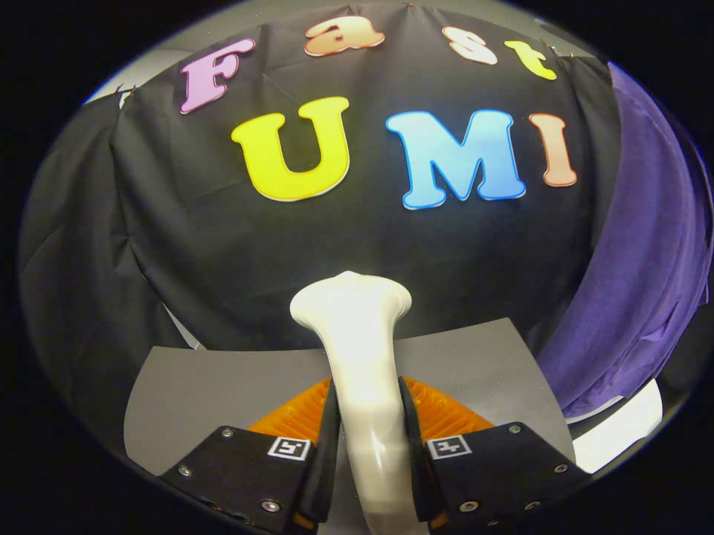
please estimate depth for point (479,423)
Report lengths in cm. 7.4 cm.
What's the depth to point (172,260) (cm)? 57.9 cm.
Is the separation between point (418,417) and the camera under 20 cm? Yes.
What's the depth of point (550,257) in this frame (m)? 0.640 m.
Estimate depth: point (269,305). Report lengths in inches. 27.1 in.
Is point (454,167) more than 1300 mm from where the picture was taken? No.
